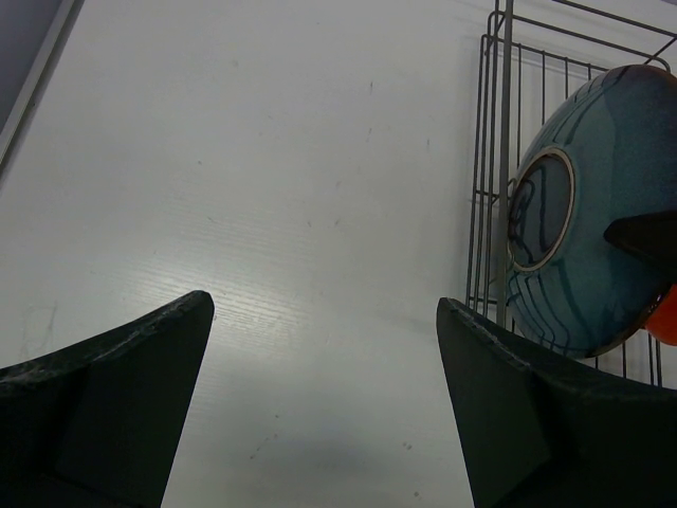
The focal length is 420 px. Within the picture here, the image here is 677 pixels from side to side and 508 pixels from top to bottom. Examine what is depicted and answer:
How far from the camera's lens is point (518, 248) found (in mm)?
328

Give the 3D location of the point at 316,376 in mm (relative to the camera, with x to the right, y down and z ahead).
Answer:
(-19, 103, 363)

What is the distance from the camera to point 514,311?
334 mm

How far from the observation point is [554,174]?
0.984ft

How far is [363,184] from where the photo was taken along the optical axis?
0.412 m

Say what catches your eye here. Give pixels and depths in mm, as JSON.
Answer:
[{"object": "desk", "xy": [266, 159], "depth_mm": 400}]

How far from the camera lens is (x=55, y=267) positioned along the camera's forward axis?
1.134 feet

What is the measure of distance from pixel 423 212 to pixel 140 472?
35.7 cm

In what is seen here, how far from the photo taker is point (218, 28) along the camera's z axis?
423 millimetres

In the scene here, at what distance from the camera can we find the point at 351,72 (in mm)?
439

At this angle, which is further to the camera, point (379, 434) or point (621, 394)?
point (379, 434)

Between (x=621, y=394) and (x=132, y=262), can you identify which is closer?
(x=621, y=394)

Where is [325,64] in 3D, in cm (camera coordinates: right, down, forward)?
(-1.4, -20.4, 43.6)

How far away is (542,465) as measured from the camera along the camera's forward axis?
7.3 cm

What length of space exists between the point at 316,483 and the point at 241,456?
66 mm

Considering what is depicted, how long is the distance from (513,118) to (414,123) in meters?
0.120

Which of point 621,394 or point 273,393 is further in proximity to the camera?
point 273,393

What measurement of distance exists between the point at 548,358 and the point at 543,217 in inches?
9.61
